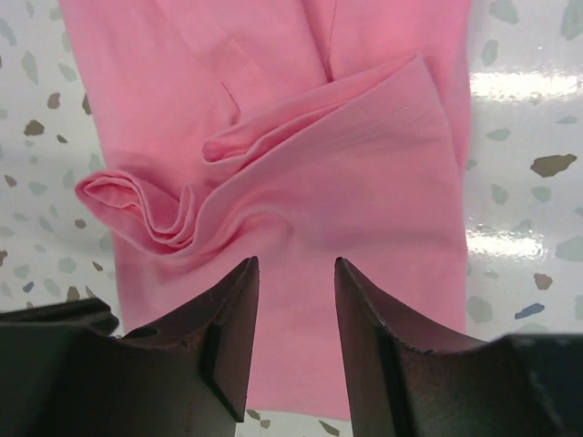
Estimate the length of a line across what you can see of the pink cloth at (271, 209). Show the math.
Actual size ≈ 20.8 cm
Edge pixels: (90, 209), (461, 209)
Size in pixels = 461 − 90 = 371 px
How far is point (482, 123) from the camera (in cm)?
18.3
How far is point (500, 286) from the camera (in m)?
0.21
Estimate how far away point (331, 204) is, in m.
0.19
